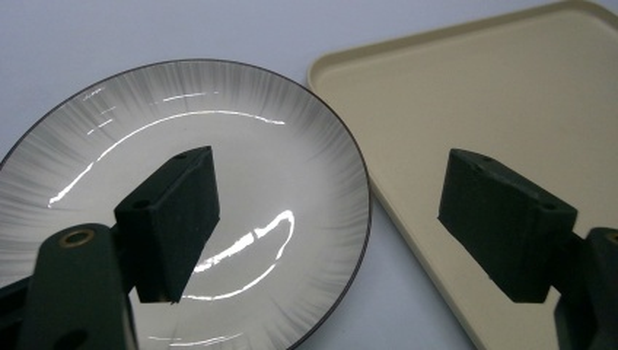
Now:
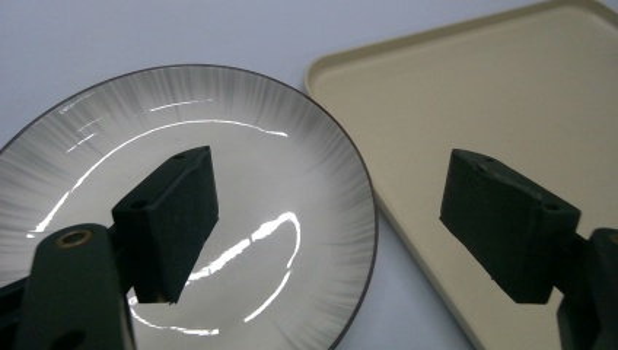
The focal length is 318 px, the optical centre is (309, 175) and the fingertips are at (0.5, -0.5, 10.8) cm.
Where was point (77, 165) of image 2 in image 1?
[92, 149]
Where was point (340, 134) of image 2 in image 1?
[338, 126]
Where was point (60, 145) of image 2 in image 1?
[77, 130]
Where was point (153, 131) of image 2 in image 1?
[163, 121]
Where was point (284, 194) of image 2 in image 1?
[284, 185]
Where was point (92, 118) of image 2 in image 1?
[107, 107]
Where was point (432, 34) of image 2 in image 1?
[434, 34]
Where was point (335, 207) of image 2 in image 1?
[332, 195]
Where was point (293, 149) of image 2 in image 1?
[295, 140]
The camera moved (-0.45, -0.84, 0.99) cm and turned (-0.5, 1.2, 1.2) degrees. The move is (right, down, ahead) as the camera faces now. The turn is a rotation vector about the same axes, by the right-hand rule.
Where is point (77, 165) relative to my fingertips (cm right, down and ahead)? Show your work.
Match in image 1: (92, 149)
Lens distortion: small
With the camera's turn undone = (92, 149) rotated by (0.5, -1.2, -1.2) degrees = (81, 150)
Shift in y = 150 - 165 = -15 px
Pixels from centre = 150 - 175 = -25 px
Depth = (focal length * move down - pixels from centre * move ahead) / shift = (318 * (-0.84) - (-25) * 0.99) / (-15) = (-267.12 - (-24.75)) / (-15) = -242.37 / (-15) = 16.2 cm
Right of the camera ≈ -12.0 cm
Down from the camera ≈ -0.5 cm
Offset = (right, down, depth) - fingertips = (-12.0, -0.5, 16.2) - (0.5, -0.5, 10.8) = (-12.5, 0.0, 5.4) cm
Would the fingertips close on that exact spot? no
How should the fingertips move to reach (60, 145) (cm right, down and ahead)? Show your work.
Match in image 1: (77, 130)
Lens distortion: small
With the camera's turn undone = (77, 130) rotated by (0.5, -1.2, -1.2) degrees = (65, 131)
Shift in y = 131 - 145 = -14 px
Pixels from centre = 131 - 175 = -44 px
Depth = (focal length * move down - pixels from centre * move ahead) / shift = (318 * (-0.84) - (-44) * 0.99) / (-14) = (-267.12 - (-43.56)) / (-14) = -223.56 / (-14) = 16.0 cm
Right of the camera ≈ -12.7 cm
Down from the camera ≈ -1.5 cm
Offset = (right, down, depth) - fingertips = (-12.7, -1.5, 16.0) - (0.5, -0.5, 10.8) = (-13.2, -1.0, 5.2) cm
Would the fingertips close on that exact spot? no
